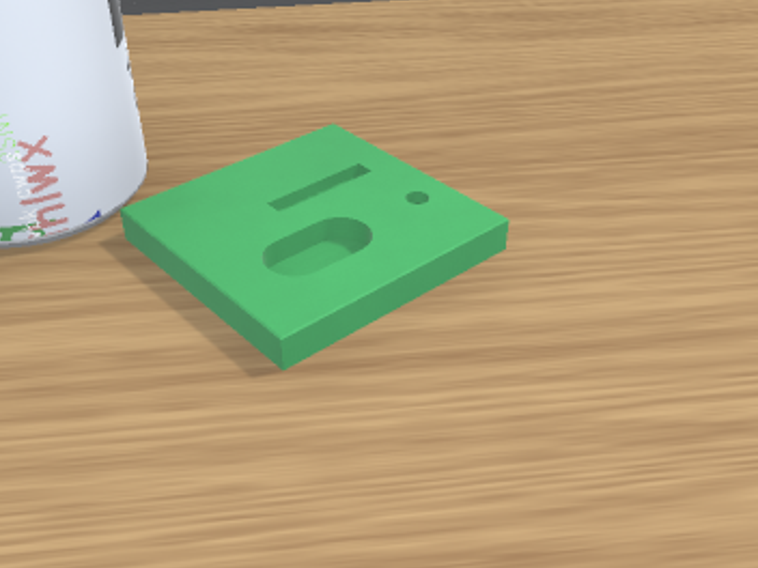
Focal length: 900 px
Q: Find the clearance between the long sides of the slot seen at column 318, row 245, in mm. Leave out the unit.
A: 18
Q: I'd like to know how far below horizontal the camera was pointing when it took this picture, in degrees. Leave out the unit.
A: 36
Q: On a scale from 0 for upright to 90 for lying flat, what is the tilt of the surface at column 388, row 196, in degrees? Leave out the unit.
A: 90
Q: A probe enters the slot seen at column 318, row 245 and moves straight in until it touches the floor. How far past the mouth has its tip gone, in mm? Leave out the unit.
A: 7
